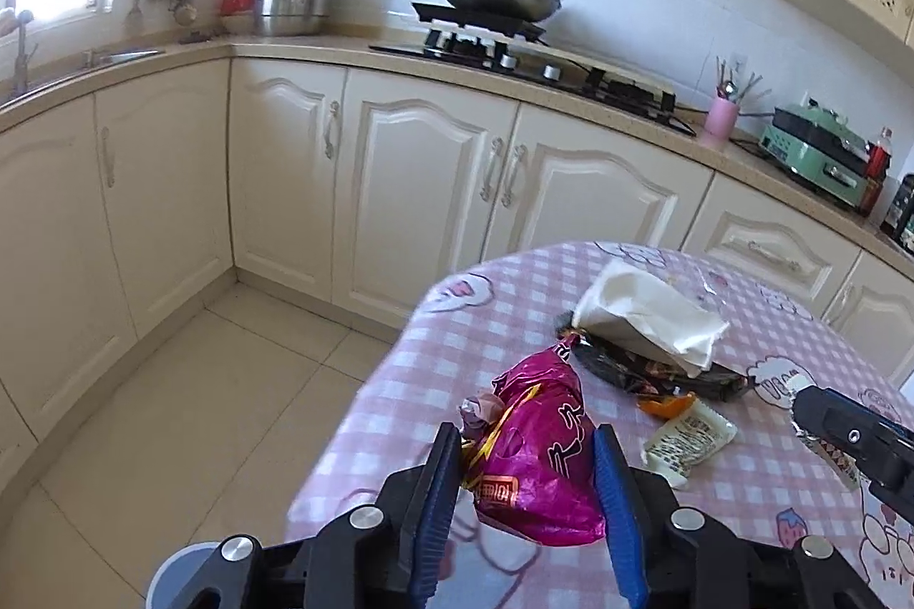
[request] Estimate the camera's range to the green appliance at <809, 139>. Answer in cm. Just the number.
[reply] 81.9
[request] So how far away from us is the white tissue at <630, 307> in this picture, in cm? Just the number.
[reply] 26.1
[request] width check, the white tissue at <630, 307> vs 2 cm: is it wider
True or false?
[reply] True
